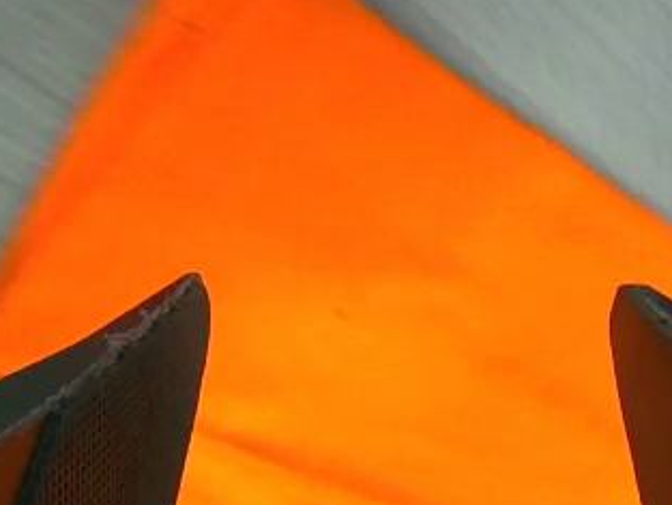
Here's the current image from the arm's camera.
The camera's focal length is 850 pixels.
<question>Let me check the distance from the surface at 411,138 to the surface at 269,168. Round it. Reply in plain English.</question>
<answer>Straight-line distance, the surface at 411,138 to the surface at 269,168: 4 centimeters.</answer>
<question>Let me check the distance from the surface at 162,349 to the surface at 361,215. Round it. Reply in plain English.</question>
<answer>Straight-line distance, the surface at 162,349 to the surface at 361,215: 11 centimeters.</answer>
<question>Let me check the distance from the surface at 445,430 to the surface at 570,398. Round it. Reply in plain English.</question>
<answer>Straight-line distance, the surface at 445,430 to the surface at 570,398: 4 centimeters.</answer>
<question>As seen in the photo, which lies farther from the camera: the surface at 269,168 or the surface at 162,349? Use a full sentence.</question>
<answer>From the camera's viewpoint, the farther of the surface at 269,168 and the surface at 162,349 is the surface at 269,168.</answer>
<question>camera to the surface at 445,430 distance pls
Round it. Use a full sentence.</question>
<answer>The camera's distance to the surface at 445,430 comes out to 26 centimeters.</answer>
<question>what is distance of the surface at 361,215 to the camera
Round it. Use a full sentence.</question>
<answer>Measured from the camera, the surface at 361,215 is 23 centimeters away.</answer>
